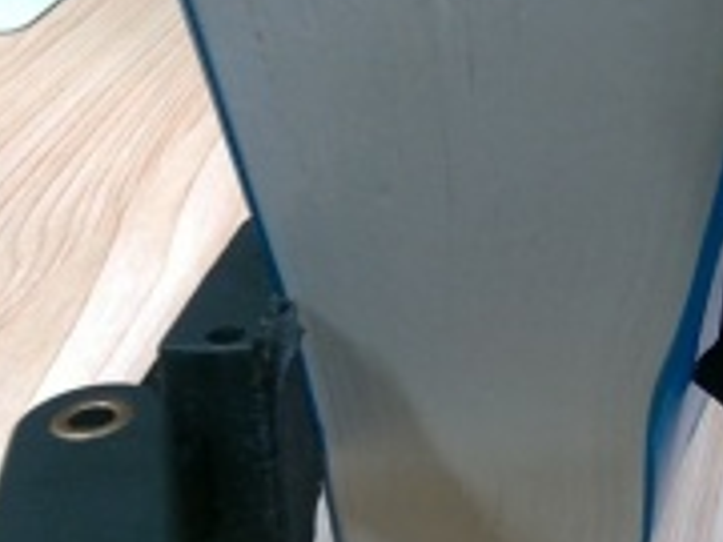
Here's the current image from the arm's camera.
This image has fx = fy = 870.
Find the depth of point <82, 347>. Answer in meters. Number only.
0.22
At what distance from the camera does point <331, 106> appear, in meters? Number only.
0.07
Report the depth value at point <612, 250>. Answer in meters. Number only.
0.07
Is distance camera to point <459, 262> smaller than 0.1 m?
yes
